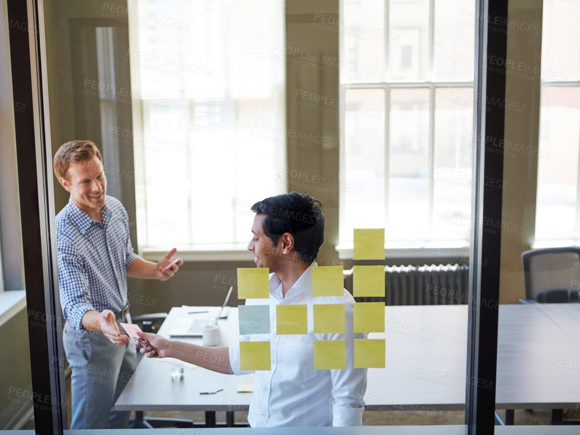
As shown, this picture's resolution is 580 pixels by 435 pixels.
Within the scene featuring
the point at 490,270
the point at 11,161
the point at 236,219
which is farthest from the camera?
the point at 11,161

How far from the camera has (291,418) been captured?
1.45 metres

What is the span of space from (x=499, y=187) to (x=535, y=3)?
0.68 m

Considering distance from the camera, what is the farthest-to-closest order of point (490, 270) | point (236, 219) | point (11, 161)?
point (11, 161), point (236, 219), point (490, 270)

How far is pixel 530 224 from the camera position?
1.63 metres

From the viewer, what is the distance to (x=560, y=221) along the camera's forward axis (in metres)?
1.64

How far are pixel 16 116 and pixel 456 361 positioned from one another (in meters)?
1.60

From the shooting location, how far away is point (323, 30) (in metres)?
1.53

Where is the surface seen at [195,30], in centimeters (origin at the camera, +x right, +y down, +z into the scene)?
(-31, -62, 155)

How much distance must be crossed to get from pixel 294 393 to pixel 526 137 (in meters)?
1.14

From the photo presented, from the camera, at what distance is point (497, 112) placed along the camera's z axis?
4.24 ft

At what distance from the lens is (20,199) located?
1315mm

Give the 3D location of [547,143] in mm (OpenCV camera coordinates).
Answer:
(882, -254, 1632)

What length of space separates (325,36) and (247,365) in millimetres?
1088

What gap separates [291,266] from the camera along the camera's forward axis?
141 cm

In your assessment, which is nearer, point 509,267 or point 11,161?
point 509,267

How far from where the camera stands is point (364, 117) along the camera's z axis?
1.62 metres

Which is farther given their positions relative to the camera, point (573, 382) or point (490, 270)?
point (573, 382)

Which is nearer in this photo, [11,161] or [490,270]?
[490,270]

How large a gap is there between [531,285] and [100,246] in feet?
4.85

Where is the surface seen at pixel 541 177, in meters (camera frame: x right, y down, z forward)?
(0.86, -0.14, 1.62)

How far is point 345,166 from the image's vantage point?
1.61 meters

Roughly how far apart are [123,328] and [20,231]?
733mm
